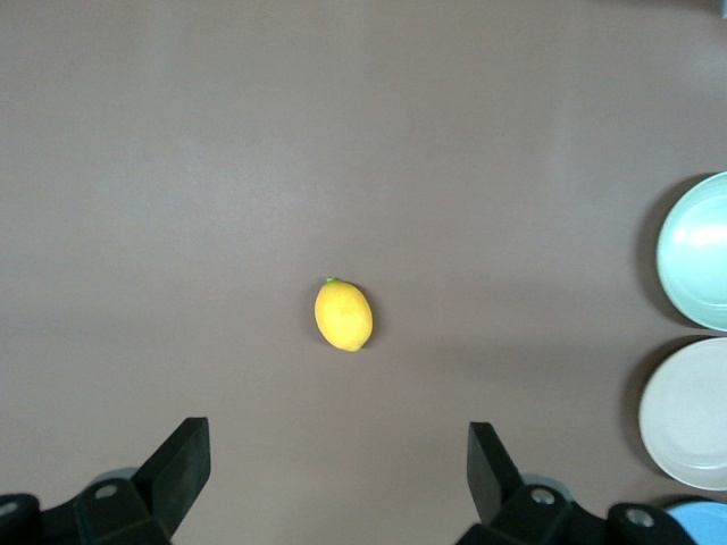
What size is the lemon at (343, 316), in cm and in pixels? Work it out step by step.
Real span ≈ 7.4 cm
Opposite edges: (332, 344), (355, 287)
Span in the image = √((355 − 332)² + (344 − 287)²) = 61 px
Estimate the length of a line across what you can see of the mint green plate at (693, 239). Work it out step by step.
Real span ≈ 15.8 cm
Opposite edges: (691, 190), (691, 318)
Span in the image = 318 − 190 = 128 px
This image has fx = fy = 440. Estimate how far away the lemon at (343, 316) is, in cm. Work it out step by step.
Depth = focal length × real span / span in the image = 440 × 7.4 / 61 = 53.4 cm
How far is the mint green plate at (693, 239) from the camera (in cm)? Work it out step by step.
Depth = focal length × real span / span in the image = 440 × 15.8 / 128 = 54.3 cm
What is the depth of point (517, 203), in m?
0.554
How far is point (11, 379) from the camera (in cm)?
59.1
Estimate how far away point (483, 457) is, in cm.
12.7
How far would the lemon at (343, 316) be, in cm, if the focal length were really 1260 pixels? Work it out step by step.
Depth = focal length × real span / span in the image = 1260 × 7.4 / 61 = 152.9 cm
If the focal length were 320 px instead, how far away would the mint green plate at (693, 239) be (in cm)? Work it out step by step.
Depth = focal length × real span / span in the image = 320 × 15.8 / 128 = 39.5 cm
